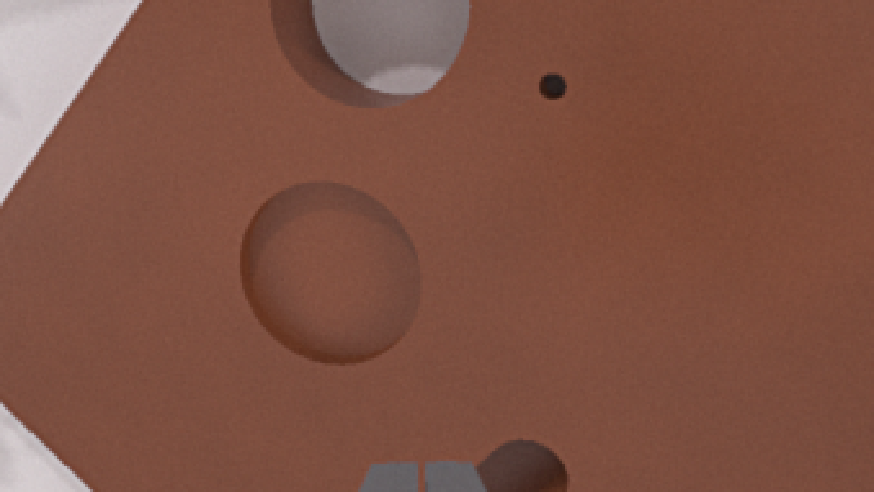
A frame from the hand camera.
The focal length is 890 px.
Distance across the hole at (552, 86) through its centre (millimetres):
4
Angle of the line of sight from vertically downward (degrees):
21
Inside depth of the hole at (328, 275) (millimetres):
4
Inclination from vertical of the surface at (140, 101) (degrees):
90
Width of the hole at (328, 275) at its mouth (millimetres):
31
